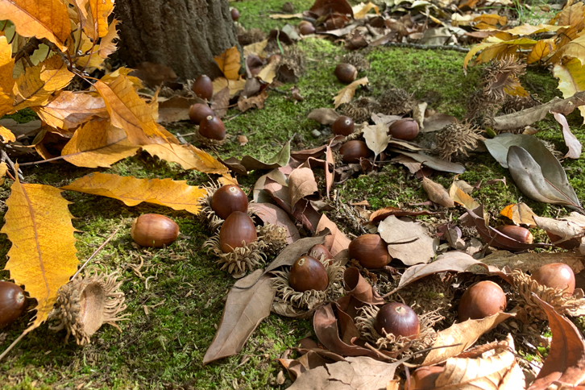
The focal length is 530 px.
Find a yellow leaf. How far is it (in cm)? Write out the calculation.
Position in the image: (141, 190)
Edge pixels: (65, 185), (204, 195)
Span in the image = √((204 − 65)² + (195 − 185)²) = 139 px
Physical span ≈ 6.8 cm
Distance from the camera = focal length × physical span / span in the image = 530 × 6.8 / 139 = 25.9 cm
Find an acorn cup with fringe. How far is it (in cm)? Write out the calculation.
Position in the image: (89, 304)
Edge pixels: (55, 330), (122, 280)
Span in the image = √((122 − 55)² + (330 − 280)²) = 84 px
Physical span ≈ 3.4 cm
Distance from the camera = focal length × physical span / span in the image = 530 × 3.4 / 84 = 21.5 cm
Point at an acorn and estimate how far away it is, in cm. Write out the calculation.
Position in the image: (154, 230)
Edge pixels: (130, 230), (178, 230)
Span in the image = 178 − 130 = 48 px
Physical span ≈ 2.3 cm
Distance from the camera = focal length × physical span / span in the image = 530 × 2.3 / 48 = 25.4 cm
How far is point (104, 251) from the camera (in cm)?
25.2
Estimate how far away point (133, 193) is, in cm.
26.2
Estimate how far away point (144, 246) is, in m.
0.258
